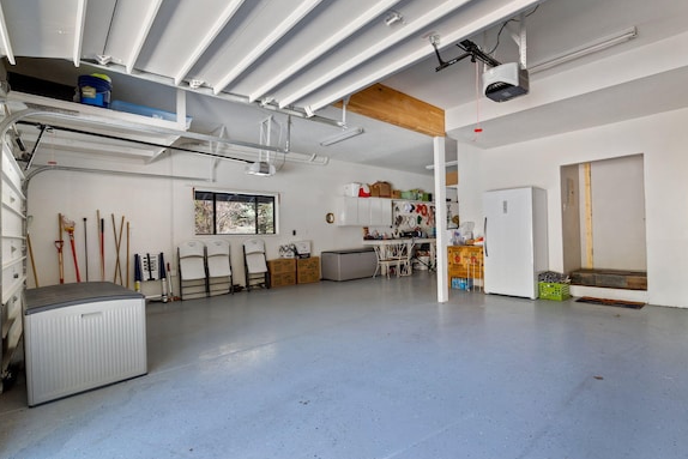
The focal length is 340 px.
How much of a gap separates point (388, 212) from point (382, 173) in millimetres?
1239

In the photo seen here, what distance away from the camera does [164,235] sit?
667cm

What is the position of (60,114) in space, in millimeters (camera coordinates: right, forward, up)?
(-2589, 3209, 1050)

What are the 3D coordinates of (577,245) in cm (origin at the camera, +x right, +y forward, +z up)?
(455, 655, -31)

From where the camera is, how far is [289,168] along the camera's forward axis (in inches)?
333

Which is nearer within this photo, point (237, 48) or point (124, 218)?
point (237, 48)

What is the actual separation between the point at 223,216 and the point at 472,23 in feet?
20.4

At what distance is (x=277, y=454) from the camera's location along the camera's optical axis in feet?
6.11

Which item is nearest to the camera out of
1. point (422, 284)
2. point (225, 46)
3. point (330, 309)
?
point (225, 46)

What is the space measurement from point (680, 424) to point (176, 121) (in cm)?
490

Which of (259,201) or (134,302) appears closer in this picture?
(134,302)

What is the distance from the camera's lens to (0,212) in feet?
8.90

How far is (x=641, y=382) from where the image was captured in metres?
2.54

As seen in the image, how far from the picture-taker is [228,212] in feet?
24.9

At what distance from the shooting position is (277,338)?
394 centimetres

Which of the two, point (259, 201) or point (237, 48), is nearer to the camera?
point (237, 48)

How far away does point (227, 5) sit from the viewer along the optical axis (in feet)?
7.75

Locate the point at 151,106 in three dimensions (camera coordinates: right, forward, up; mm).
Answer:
(-2742, 4980, 1759)

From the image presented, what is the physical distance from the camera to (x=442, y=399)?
7.85 ft

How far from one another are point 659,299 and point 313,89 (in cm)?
581

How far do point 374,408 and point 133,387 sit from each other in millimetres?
1960

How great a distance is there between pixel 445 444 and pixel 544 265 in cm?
512

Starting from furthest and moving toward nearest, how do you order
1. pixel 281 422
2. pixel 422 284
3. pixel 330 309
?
pixel 422 284, pixel 330 309, pixel 281 422
